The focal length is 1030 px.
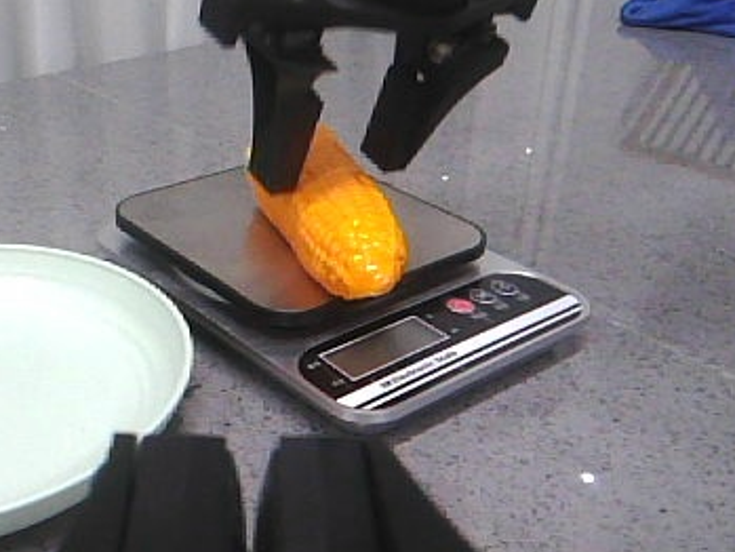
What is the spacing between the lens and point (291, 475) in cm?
10.6

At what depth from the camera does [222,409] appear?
1.347ft

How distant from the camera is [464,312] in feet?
1.475

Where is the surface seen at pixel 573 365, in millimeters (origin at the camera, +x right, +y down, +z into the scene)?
(87, 38, 453)

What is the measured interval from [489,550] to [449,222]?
0.187 m

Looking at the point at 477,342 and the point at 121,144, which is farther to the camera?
the point at 121,144

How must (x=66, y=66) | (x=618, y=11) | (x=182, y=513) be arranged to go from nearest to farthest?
(x=182, y=513)
(x=66, y=66)
(x=618, y=11)

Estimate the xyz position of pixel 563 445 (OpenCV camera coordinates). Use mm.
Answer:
(73, 64, 403)

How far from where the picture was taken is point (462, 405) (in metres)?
0.423

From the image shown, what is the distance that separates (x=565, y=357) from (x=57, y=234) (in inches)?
10.81

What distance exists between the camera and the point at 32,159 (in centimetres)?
64.6

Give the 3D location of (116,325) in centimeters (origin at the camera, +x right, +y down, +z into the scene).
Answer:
(-10.9, 2.2, 44.1)

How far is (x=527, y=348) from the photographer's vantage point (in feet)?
1.418

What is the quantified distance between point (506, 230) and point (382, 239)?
0.583ft

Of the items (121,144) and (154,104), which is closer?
(121,144)

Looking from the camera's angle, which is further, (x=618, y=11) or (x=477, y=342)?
(x=618, y=11)

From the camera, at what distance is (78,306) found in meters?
0.453

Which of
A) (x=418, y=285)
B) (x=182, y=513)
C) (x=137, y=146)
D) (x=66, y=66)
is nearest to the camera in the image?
(x=182, y=513)

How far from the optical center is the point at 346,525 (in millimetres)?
99

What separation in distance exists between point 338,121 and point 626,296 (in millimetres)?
292

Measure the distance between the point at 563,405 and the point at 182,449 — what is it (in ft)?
1.100

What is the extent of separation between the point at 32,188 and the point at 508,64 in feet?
1.436

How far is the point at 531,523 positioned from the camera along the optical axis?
1.193 feet
